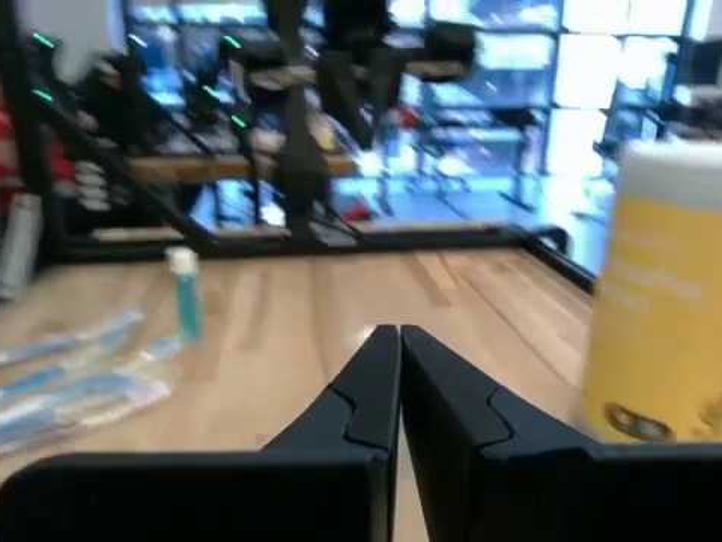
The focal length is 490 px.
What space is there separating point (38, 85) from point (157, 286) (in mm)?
303

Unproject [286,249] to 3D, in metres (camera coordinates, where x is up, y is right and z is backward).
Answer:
(0.033, -0.112, -0.737)

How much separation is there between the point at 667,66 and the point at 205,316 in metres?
4.351

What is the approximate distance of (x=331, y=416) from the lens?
2.59 inches

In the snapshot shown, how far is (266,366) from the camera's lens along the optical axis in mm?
463

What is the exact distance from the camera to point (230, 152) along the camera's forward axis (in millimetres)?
1745

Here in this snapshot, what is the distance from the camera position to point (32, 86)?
24.32 inches

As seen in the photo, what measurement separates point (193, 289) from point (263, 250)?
235mm

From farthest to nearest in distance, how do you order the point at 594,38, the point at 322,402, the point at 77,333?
the point at 594,38 → the point at 77,333 → the point at 322,402

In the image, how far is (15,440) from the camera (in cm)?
35.8

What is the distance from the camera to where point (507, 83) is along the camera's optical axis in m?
4.183

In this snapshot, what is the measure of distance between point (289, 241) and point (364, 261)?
0.120 meters

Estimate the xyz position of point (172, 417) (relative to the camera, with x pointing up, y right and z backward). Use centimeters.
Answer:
(-11.8, -15.1, -39.2)

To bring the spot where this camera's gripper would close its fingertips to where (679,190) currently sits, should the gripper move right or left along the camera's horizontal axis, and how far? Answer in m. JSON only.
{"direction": "right", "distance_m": 0.168}

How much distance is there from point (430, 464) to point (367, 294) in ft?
1.760

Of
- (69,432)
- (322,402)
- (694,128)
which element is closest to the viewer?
(322,402)

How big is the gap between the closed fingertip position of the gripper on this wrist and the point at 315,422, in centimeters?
4.8

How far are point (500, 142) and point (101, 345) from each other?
429.7cm

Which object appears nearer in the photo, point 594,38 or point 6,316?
point 6,316

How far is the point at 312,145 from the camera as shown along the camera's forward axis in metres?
0.691

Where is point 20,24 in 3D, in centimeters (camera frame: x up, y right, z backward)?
(30.5, -42.3, -59.8)

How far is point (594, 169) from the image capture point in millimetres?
4438

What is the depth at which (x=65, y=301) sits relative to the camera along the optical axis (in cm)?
58.6

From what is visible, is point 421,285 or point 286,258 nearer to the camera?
point 421,285

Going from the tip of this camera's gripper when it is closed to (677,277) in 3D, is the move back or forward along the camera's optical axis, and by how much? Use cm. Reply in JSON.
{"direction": "forward", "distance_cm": 17.6}

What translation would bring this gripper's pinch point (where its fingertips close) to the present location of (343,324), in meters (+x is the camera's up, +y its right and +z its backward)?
(-0.041, -0.030, -0.432)
